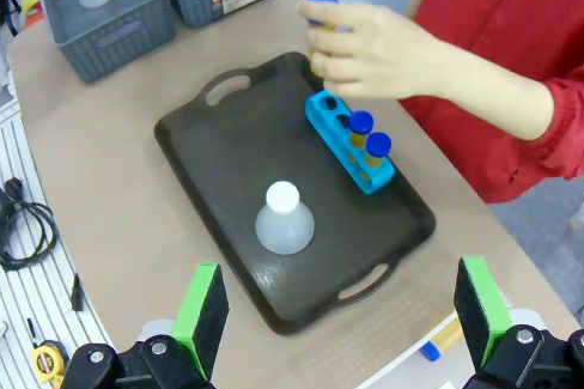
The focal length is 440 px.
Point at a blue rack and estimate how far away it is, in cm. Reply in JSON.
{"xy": [327, 111], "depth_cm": 65.0}
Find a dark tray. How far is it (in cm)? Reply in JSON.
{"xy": [236, 145], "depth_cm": 67.7}
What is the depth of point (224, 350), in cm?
54.3
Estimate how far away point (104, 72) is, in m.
0.71
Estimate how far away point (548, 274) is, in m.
1.53
